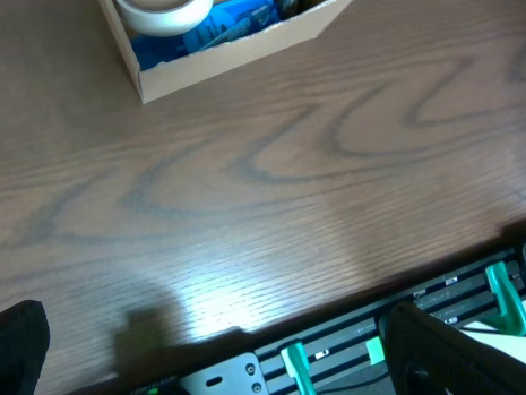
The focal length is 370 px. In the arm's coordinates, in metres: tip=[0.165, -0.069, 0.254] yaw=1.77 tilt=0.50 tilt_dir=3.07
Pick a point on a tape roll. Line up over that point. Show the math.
Tape roll: pixel (163, 23)
Where the gripper would land: (172, 235)
Offset right in the picture ≈ -0.012 m
Offset up in the picture ≈ 0.185 m
Picture right, in the arm's axes = (cos(yaw), sin(yaw)) = (cos(1.77), sin(1.77)) = (-0.198, 0.980)
Picture up, in the arm's axes = (-sin(yaw), cos(yaw)) = (-0.980, -0.198)
Move = offset right × picture right + offset up × picture up = -0.012 × (-0.198, 0.980) + 0.185 × (-0.980, -0.198) = (-0.179, -0.048) m
Goal = tip + move = (0.165, -0.069) + (-0.179, -0.048) = (-0.014, -0.117) m
Distance to move = √((-0.179)² + (-0.048)²) = 0.185 m
Lined up to begin with (within 0.02 m)? 0.185 ≥ 0.02, so no
